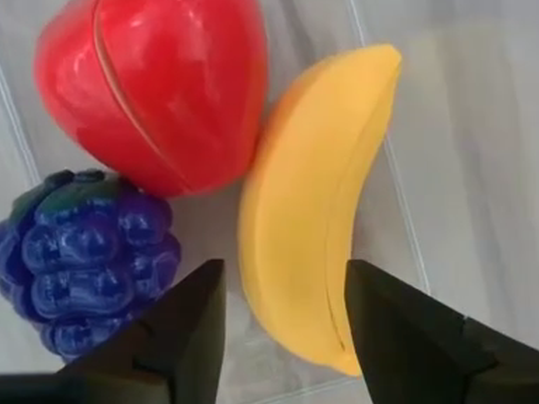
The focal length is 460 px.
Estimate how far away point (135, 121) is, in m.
0.11
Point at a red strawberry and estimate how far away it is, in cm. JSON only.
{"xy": [153, 68], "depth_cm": 10.2}
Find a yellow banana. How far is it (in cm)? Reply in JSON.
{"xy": [315, 215], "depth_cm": 12.5}
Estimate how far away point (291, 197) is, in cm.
12.3
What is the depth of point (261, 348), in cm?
16.4
